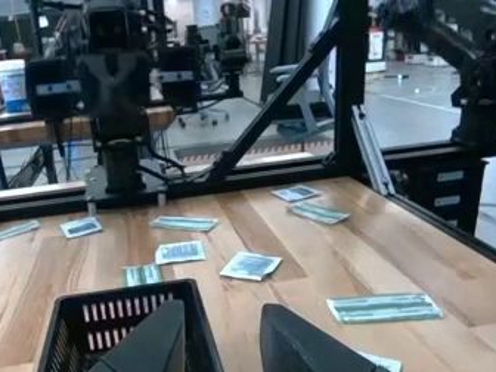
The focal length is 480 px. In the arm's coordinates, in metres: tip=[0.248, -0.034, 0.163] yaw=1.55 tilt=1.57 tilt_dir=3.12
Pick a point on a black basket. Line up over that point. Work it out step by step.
Black basket: at (93, 325)
Going straight down, the gripper lands: below the image
Error right in the image ≈ -0.100 m
Error up in the image ≈ 0.245 m
Image right, in the arm's axes = (cos(yaw), sin(yaw)) = (cos(1.55), sin(1.55)) = (0.021, 1.000)
Image up, in the arm's axes = (-sin(yaw), cos(yaw)) = (-1.000, 0.021)
Move = error right * image right + error up * image up = -0.100 * (0.021, 1.000) + 0.245 * (-1.000, 0.021) = (-0.247, -0.095) m
Goal = tip + move = (0.248, -0.034) + (-0.247, -0.095) = (0.001, -0.129) m
Distance to move = sqrt((-0.247)^2 + (-0.095)^2) = 0.265 m
Lined up before the move (within 0.02 m)? 0.265 >= 0.02, so no
